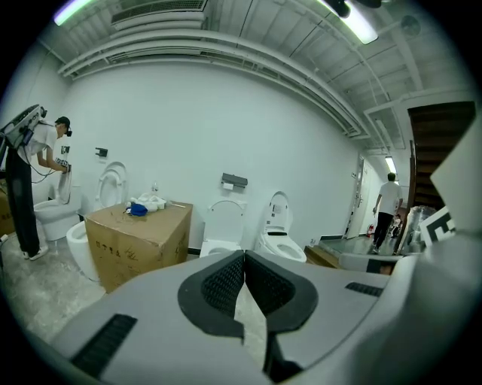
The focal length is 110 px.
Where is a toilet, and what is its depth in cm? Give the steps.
Position in the image: (223, 230)
Endpoints: (204, 226), (242, 233)
Size in pixels = sqrt((242 - 204)^2 + (233 - 226)^2) = 39 px
Actual size ≈ 35.4 cm
Depth = focal length * actual size / size in pixels = 110 * 35.4 / 39 = 99.8 cm
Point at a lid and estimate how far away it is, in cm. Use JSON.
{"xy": [279, 218], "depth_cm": 139.8}
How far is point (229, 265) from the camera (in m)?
0.082
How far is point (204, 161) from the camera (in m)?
1.180
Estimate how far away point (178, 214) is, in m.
0.858
